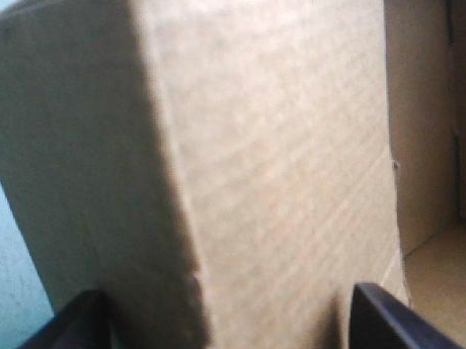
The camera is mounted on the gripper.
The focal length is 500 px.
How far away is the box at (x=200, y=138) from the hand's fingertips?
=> Looks like 5.7 centimeters.
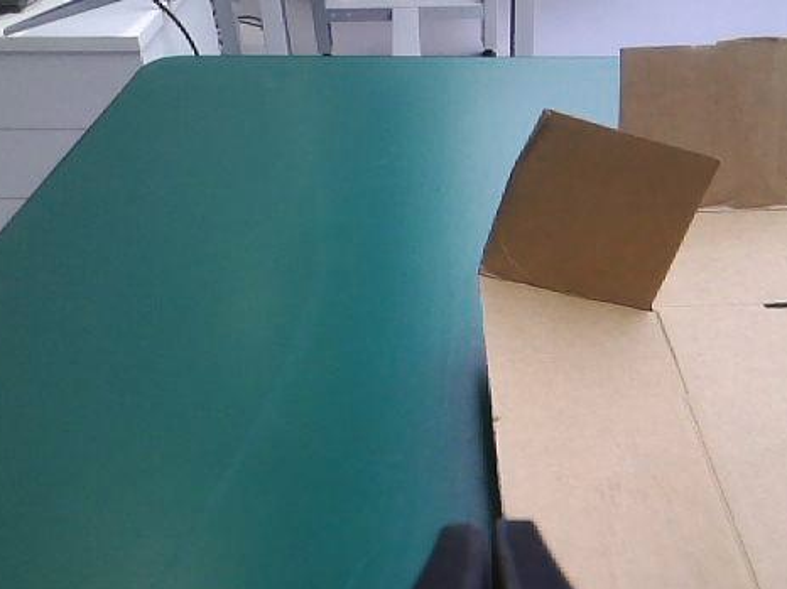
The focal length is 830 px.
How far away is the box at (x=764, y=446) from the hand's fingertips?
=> Looks like 27.4 centimeters.
